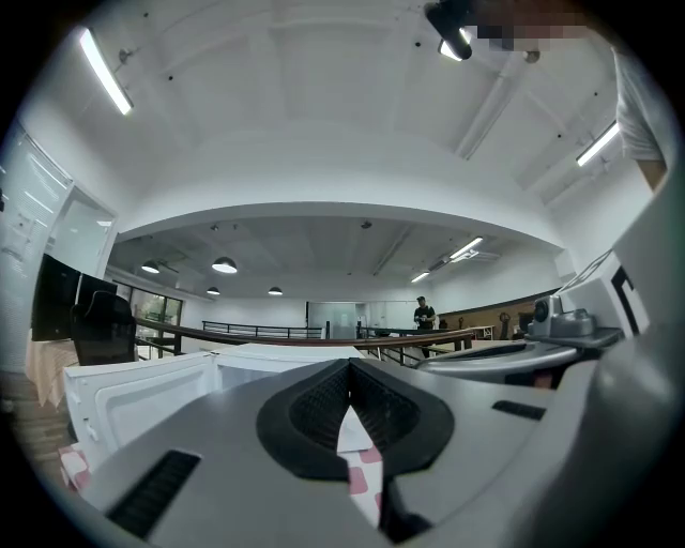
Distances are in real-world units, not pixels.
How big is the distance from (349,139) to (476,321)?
5.626 metres

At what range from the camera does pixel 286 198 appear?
4.276ft

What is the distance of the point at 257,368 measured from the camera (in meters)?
0.336

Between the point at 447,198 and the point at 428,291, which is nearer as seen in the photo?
the point at 447,198

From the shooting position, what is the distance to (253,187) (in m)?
1.342

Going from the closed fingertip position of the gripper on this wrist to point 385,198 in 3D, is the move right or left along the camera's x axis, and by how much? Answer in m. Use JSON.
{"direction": "right", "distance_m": 0.367}

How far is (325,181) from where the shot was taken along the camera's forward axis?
1.392 meters

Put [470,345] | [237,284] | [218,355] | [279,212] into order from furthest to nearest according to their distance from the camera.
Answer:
1. [237,284]
2. [279,212]
3. [470,345]
4. [218,355]

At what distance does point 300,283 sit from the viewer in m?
5.803

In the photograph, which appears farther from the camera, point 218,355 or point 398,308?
point 398,308

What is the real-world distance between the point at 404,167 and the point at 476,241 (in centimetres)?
294.6

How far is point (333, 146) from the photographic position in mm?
1572

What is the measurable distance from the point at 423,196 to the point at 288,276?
5314mm

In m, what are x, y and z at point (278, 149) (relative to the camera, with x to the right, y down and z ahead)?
(-0.779, -1.532, 1.537)

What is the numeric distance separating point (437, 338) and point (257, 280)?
6.134 metres

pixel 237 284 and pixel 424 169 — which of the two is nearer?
pixel 424 169

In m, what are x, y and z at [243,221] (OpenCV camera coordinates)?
(-2.355, -1.344, 3.298)

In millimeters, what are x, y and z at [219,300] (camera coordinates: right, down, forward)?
(-4844, 839, 5361)

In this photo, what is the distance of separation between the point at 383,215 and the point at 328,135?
4.376 ft

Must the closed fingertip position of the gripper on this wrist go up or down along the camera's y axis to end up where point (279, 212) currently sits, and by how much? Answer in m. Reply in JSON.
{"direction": "up", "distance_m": 0.673}

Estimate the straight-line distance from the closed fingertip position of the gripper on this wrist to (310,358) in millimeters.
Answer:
359

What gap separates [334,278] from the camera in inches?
233.24

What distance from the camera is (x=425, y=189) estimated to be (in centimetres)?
146.2

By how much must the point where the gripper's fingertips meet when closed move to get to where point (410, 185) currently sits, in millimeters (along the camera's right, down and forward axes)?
(664, -1008, 1351)

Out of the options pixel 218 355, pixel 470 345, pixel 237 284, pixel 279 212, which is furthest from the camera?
pixel 237 284

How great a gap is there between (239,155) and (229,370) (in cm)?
232.4

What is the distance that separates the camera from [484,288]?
4.031 m
